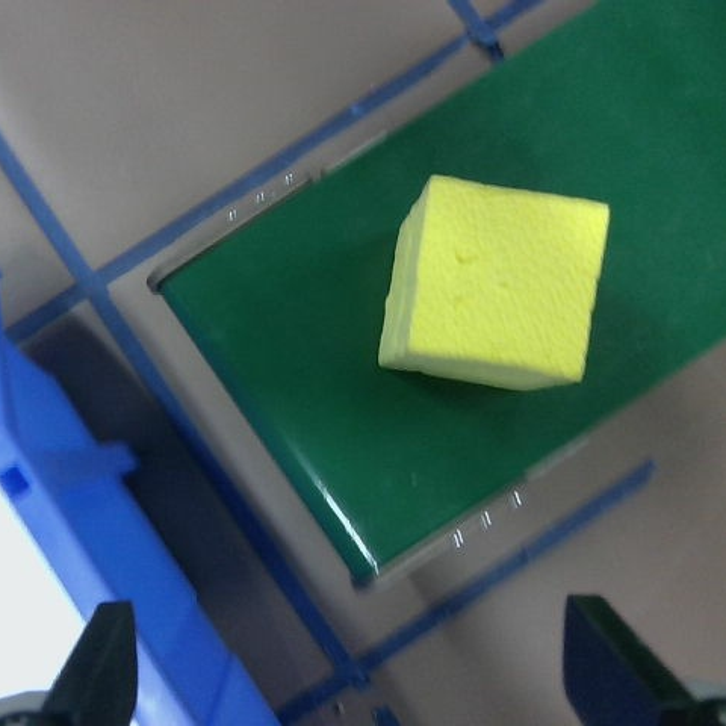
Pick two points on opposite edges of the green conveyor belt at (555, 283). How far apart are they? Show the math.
Real size ~ 14.1 cm
Edges: (439, 107), (631, 399)
Size in the image = sqrt((631 - 439)**2 + (399 - 107)**2) = 349 px
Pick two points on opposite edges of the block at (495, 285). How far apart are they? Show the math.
Real size ~ 7.1 cm
Edges: (394, 268), (593, 302)
Size in the image = sqrt((593 - 394)**2 + (302 - 268)**2) = 202 px
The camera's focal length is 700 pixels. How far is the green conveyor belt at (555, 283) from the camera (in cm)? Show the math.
Distance = focal length * real size / size in the image = 700 * 14.1 / 349 = 28.3 cm
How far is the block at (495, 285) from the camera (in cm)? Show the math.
Distance = focal length * real size / size in the image = 700 * 7.1 / 202 = 24.6 cm
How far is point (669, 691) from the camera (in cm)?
10.8
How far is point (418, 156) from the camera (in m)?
0.29
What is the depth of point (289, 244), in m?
0.29
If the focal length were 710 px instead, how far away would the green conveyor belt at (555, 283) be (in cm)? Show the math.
Distance = focal length * real size / size in the image = 710 * 14.1 / 349 = 28.7 cm
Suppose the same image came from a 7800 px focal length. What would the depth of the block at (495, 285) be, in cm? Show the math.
Distance = focal length * real size / size in the image = 7800 * 7.1 / 202 = 274.2 cm
